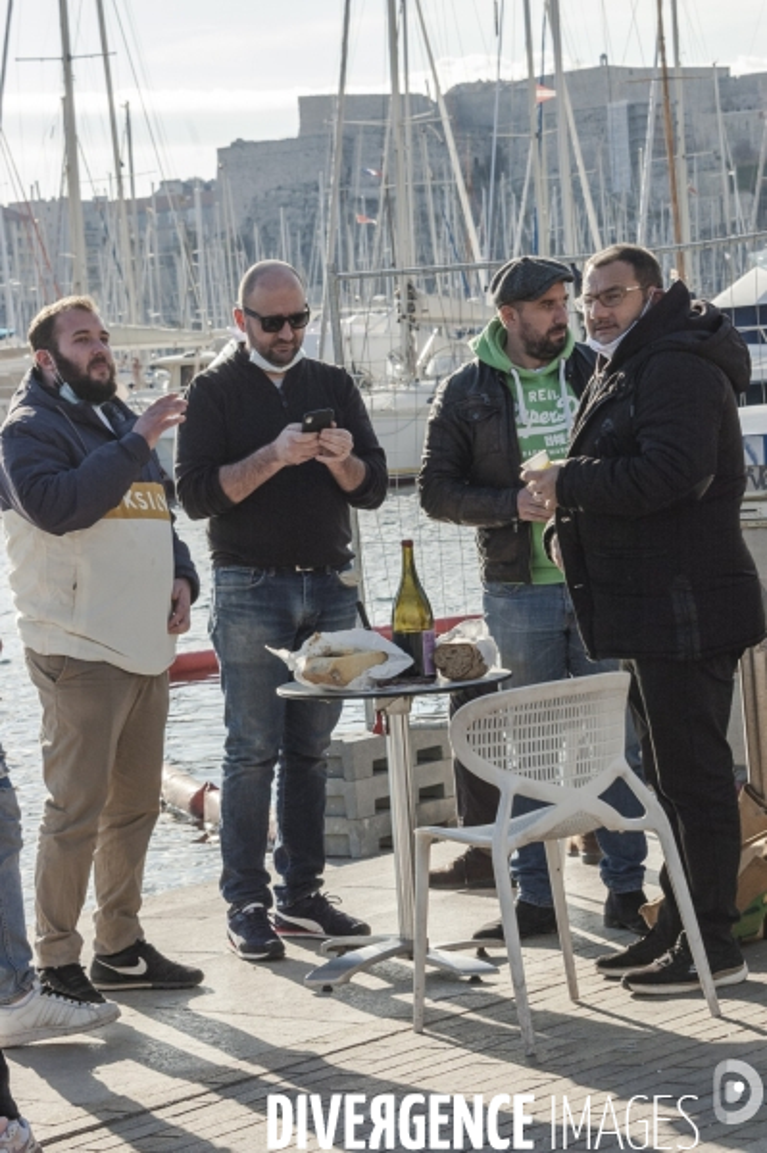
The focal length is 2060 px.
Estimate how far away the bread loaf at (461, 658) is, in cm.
604.3
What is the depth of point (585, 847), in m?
7.859
